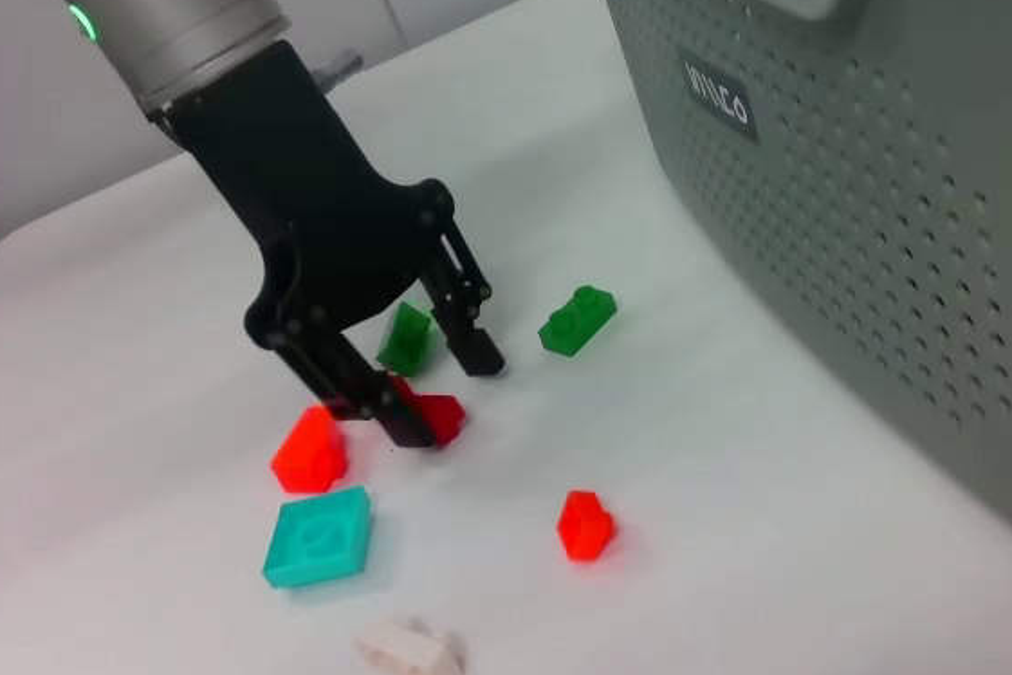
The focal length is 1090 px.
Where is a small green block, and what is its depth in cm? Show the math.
Pixel: (588, 311)
Edges: (548, 350), (606, 293)
Size in the image = sqrt((606 - 548)^2 + (350 - 293)^2) = 81 px
Physical size ≈ 3.4 cm
Distance from the camera = focal length * physical size / size in the image = 1090 * 3.4 / 81 = 45.8 cm
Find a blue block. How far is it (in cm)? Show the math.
Pixel: (320, 544)
Edges: (269, 550), (370, 528)
Size in the image = sqrt((370 - 269)^2 + (550 - 528)^2) = 103 px
Physical size ≈ 3.4 cm
Distance from the camera = focal length * physical size / size in the image = 1090 * 3.4 / 103 = 36.0 cm
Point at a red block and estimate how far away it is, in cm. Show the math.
Pixel: (307, 464)
Edges: (291, 434), (337, 480)
Size in the image = sqrt((337 - 291)^2 + (480 - 434)^2) = 65 px
Physical size ≈ 2.5 cm
Distance from the camera = focal length * physical size / size in the image = 1090 * 2.5 / 65 = 41.9 cm
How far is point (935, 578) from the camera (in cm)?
30.7
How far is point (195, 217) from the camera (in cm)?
65.4
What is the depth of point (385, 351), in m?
0.458
